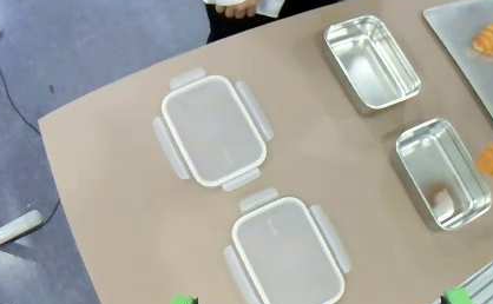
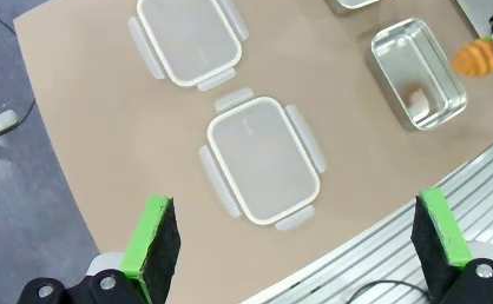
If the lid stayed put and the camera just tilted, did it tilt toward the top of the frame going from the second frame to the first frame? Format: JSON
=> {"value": "yes"}
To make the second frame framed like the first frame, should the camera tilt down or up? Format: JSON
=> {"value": "up"}
